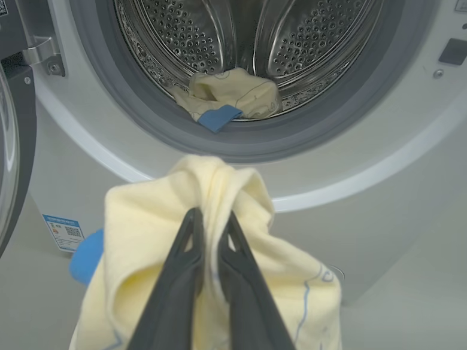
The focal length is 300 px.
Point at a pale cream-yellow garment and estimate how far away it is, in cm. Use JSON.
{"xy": [233, 88], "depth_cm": 41.4}
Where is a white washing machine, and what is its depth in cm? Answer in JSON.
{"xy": [414, 55], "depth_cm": 27.7}
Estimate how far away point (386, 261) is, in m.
0.472
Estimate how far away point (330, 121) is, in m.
0.331
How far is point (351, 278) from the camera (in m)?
0.520
